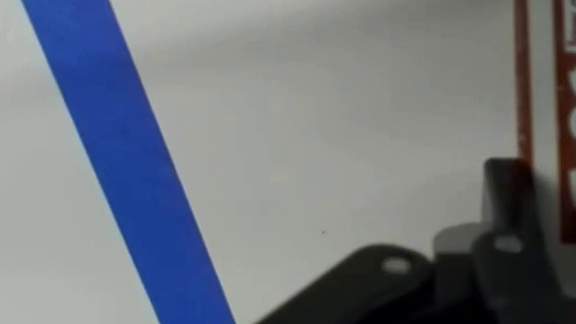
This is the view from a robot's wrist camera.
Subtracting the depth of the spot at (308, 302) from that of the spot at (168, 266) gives 13 cm.
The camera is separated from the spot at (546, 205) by 15 cm.
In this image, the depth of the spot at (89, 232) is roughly 24 cm.
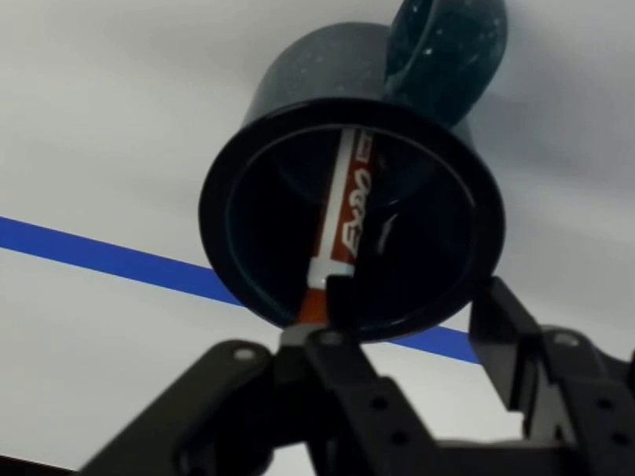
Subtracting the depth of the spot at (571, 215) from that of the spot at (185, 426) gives -20 cm.
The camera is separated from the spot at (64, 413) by 43 cm.
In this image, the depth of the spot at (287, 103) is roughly 18 cm.
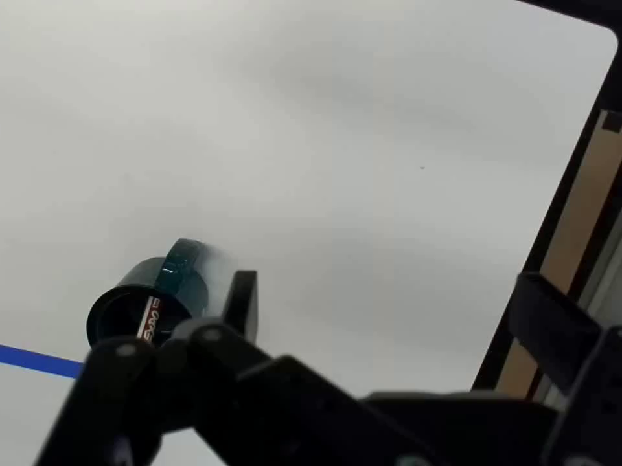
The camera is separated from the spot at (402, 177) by 50 cm.
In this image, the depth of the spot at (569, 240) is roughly 140 cm.
